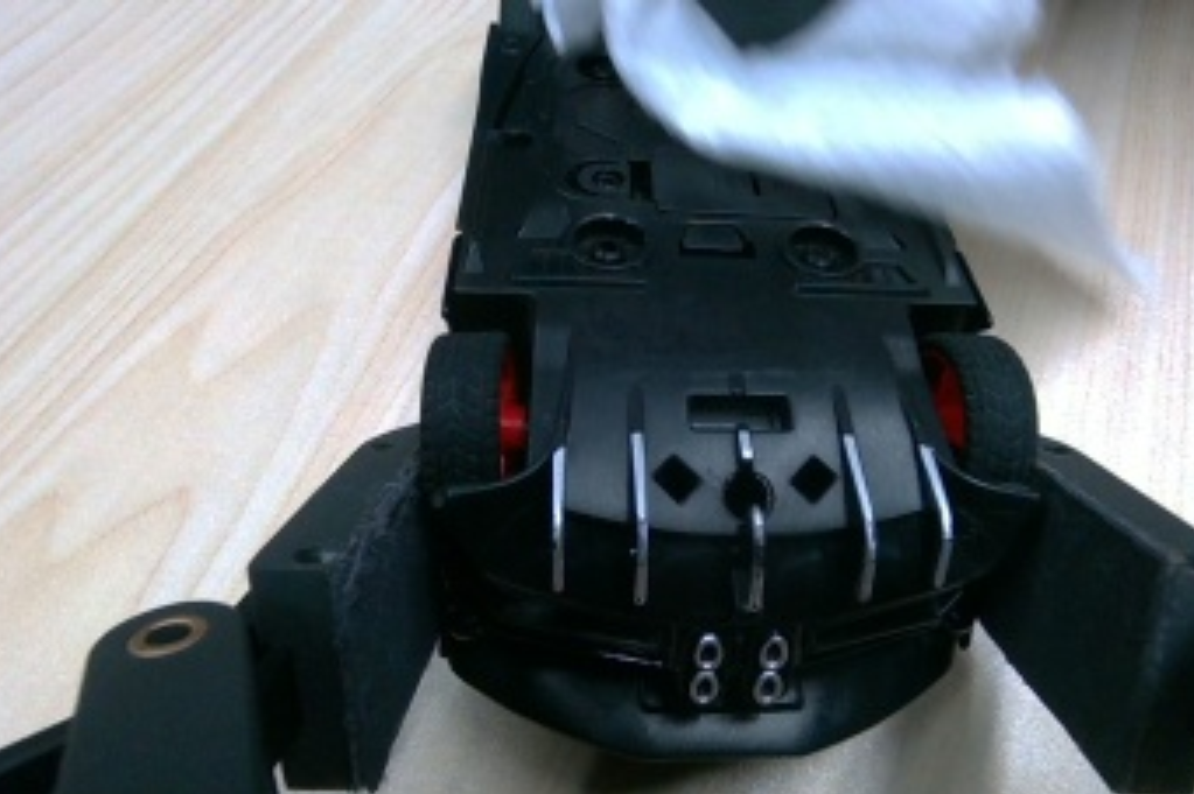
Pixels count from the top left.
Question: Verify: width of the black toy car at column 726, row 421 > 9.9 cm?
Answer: No

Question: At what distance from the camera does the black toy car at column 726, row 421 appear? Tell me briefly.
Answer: Estimated at 7.4 cm.

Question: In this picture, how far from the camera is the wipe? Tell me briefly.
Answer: The wipe sits about 10.0 cm away.

